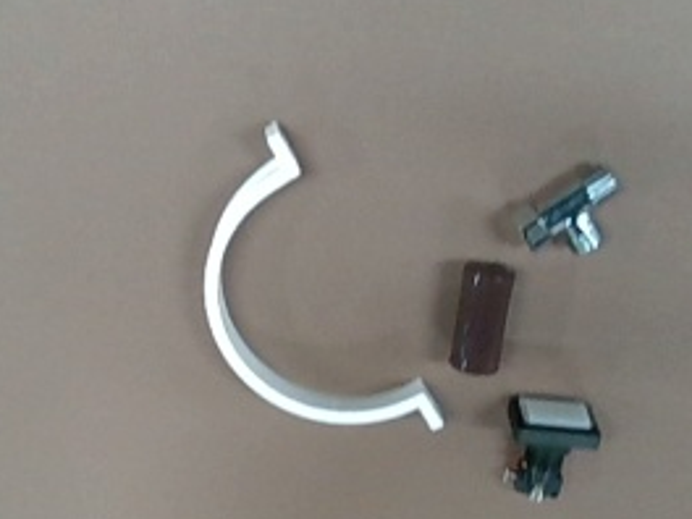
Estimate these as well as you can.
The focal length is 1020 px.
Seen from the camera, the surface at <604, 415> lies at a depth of 24.5 in.
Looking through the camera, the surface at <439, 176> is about 22.6 in away.
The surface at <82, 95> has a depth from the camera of 21.9 in.
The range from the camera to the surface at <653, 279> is 23.5 in.
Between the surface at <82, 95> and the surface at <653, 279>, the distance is 13.4 in.
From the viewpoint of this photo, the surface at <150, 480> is 24.7 in away.
